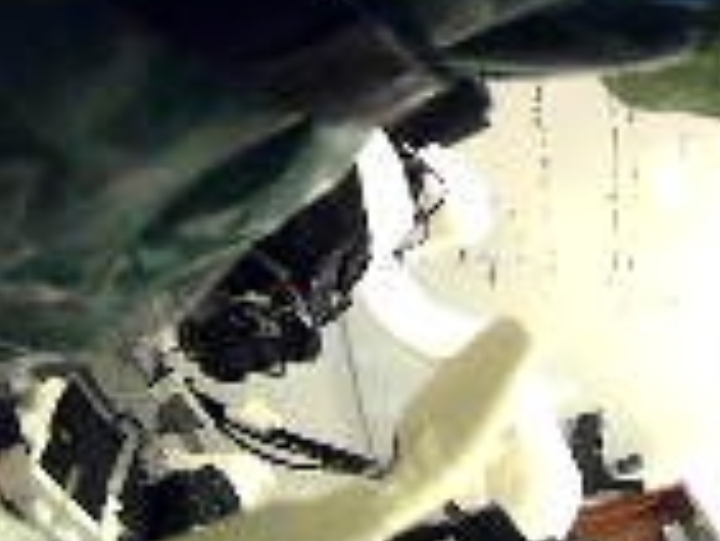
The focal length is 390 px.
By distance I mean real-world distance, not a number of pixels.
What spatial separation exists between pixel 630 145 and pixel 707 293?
57.1 cm

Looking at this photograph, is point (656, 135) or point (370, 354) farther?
point (370, 354)

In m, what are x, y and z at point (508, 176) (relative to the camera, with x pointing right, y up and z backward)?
(0.413, 0.260, -1.016)

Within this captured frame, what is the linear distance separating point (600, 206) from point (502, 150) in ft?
1.112

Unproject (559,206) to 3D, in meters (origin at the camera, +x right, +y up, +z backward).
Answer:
(0.564, 0.168, -0.999)

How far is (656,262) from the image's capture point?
3.135ft

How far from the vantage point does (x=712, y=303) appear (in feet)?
3.047

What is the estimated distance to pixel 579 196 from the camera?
0.975 metres

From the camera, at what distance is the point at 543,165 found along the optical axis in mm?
980

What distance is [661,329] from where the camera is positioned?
1.001 metres

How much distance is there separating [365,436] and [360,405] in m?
0.144

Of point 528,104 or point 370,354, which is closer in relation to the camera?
point 528,104

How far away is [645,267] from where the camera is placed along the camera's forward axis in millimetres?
969

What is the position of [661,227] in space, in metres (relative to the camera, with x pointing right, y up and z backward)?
(0.886, 0.090, -0.923)

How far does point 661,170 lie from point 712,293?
464 millimetres

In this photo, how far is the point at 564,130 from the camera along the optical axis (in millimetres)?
935

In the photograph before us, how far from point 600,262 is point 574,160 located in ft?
1.060

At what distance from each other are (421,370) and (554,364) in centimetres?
43.8

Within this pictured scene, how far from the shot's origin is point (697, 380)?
1.005 m

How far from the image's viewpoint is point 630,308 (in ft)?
3.330
